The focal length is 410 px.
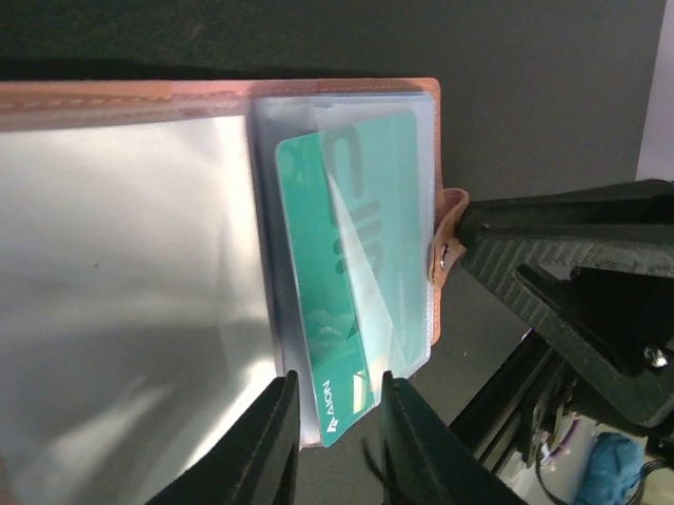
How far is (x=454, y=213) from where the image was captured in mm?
150

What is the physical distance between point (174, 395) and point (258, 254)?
3.5 centimetres

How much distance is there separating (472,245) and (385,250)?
1.29 inches

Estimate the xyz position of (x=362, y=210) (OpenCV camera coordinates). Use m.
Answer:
(0.007, -0.012, 0.110)

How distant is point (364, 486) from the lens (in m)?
0.165

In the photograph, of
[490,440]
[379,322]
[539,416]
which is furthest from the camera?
[539,416]

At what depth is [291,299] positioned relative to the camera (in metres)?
0.100

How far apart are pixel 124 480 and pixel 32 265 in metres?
0.048

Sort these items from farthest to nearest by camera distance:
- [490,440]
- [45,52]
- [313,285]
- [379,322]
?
[490,440]
[379,322]
[313,285]
[45,52]

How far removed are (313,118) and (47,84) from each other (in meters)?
0.049

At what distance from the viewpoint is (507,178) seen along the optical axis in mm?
209

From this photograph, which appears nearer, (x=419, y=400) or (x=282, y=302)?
(x=419, y=400)

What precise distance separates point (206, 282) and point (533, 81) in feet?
0.659

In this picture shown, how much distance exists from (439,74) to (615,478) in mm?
757

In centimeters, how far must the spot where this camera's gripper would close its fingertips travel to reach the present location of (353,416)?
3.1

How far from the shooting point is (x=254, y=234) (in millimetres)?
94

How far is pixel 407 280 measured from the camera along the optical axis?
0.438ft

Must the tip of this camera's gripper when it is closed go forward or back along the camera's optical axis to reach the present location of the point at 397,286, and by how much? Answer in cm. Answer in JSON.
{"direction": "forward", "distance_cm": 3.3}

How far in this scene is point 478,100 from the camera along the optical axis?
17.2 centimetres

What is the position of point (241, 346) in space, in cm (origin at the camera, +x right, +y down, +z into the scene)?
(-2.3, 2.1, 9.8)

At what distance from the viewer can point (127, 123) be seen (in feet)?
0.236

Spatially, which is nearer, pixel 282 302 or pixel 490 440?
pixel 282 302

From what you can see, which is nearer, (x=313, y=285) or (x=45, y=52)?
(x=45, y=52)

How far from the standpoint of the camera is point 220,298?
0.091 metres

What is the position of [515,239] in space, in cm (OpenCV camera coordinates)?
(5.5, -0.5, 12.9)

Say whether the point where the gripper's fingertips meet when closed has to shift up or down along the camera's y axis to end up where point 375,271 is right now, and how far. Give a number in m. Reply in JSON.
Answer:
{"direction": "up", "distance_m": 0.028}

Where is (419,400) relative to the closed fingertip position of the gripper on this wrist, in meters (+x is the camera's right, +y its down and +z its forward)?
(0.015, -0.005, -0.016)
